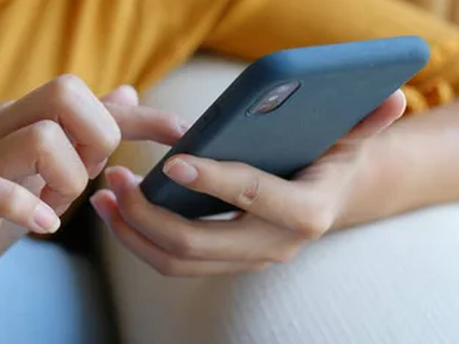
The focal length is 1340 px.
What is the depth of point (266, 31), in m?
0.843
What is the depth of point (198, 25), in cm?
83.4
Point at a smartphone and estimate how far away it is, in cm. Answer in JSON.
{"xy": [288, 112], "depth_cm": 57.6}
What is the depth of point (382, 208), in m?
0.695
